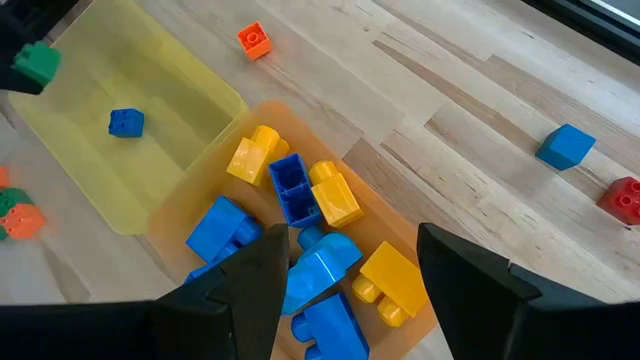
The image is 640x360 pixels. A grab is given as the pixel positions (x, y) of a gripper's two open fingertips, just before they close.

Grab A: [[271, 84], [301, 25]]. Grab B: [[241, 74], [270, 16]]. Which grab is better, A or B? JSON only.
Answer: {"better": "B", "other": "misses"}

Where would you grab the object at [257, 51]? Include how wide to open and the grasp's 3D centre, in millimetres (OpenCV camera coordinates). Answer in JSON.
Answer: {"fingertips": [[239, 55], [275, 34]], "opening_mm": 53, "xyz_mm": [-87, -171, 407]}

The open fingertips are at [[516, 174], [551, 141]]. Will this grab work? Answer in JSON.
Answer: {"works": false, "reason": "finger_hits_object"}

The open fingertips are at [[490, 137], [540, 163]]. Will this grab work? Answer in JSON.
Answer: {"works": false, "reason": "finger_hits_object"}

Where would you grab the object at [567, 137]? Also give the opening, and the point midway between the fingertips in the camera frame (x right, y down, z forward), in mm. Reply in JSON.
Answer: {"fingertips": [[533, 136], [584, 165]], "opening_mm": 53, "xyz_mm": [230, -30, 320]}

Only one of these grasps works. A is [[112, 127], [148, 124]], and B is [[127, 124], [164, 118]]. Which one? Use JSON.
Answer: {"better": "A", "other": "finger_hits_object"}

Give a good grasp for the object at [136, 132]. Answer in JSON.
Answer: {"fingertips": [[104, 131], [156, 125]]}

